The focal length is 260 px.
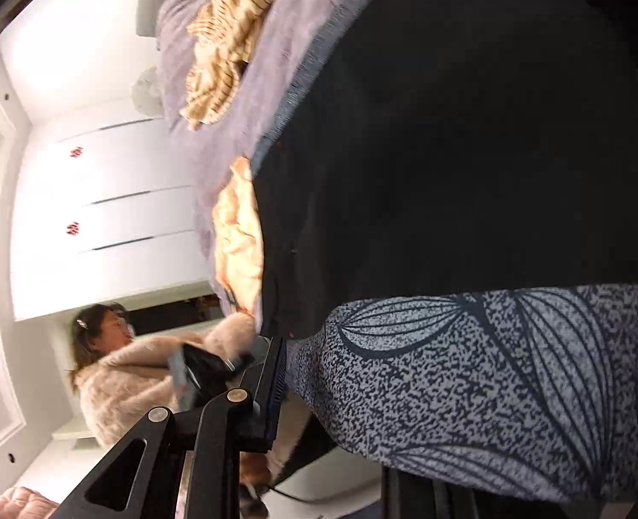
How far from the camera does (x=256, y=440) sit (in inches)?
2.40

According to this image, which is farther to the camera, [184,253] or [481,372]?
[184,253]

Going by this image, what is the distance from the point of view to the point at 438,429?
6.1 centimetres

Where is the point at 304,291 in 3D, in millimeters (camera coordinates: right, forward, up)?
(-17, 302, -37)

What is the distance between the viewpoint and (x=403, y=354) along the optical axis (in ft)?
0.277

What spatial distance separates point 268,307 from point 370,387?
37.5 centimetres

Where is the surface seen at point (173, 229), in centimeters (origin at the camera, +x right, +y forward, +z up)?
(-109.9, 177.1, 24.0)

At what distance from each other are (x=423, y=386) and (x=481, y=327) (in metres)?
0.027

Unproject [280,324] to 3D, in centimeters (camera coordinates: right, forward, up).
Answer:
(-6.1, 40.6, -10.3)

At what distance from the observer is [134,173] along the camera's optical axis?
1576 mm

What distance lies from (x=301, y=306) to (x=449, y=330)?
0.253 metres

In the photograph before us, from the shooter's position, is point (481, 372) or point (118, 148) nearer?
point (481, 372)

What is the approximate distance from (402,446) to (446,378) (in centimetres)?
2.6

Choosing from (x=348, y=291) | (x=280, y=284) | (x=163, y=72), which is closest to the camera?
(x=348, y=291)

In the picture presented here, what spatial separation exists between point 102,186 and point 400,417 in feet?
7.399

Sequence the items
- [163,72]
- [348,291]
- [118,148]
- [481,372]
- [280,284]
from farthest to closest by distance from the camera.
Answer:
[118,148] > [163,72] > [280,284] > [348,291] > [481,372]

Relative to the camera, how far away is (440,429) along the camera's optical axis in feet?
0.199

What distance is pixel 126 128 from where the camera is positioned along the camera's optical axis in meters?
1.479

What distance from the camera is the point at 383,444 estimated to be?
6.9 cm

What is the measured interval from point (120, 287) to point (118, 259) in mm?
216

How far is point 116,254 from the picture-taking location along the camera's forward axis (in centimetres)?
154.3

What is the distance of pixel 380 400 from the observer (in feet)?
0.262
